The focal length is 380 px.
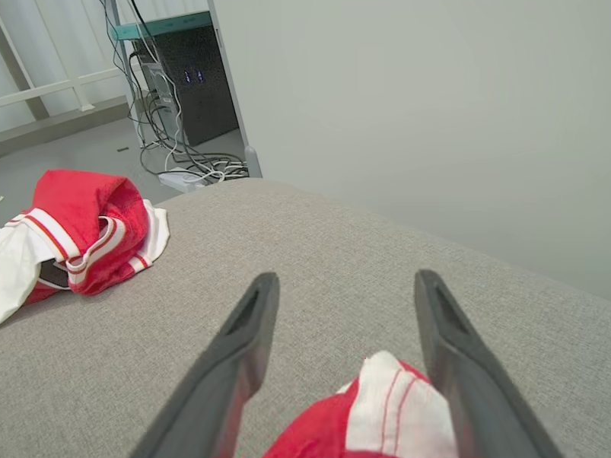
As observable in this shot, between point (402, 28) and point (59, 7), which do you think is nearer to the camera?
point (402, 28)

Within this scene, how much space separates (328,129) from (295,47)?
6.24 inches

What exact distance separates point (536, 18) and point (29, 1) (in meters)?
2.386

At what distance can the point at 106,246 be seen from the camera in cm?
32.3

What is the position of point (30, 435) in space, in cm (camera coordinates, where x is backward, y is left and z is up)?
(-22.4, 16.2, -12.2)

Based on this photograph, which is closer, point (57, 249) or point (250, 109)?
point (57, 249)

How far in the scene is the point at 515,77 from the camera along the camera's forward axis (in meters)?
0.458

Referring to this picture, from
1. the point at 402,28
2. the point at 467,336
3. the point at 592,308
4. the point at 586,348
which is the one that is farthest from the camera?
the point at 402,28

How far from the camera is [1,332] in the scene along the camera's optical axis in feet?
1.037

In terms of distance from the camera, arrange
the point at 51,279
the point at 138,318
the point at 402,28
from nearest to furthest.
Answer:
the point at 138,318 < the point at 51,279 < the point at 402,28

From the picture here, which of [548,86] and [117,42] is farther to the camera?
[117,42]

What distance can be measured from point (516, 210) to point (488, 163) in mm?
82

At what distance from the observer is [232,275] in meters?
0.321

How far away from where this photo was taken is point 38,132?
206.3 cm

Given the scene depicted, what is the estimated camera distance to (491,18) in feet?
1.473

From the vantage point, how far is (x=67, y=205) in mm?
343

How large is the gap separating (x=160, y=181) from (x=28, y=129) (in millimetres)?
1092

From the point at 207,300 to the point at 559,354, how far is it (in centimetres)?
24.6

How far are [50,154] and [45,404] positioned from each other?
80.89 inches

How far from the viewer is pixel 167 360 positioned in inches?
9.88

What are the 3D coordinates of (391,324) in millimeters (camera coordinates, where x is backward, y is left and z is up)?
(-246, -58, -64)

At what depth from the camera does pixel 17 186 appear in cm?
163.0

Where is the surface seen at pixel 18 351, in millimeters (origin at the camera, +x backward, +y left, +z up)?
(-290, 214, -92)
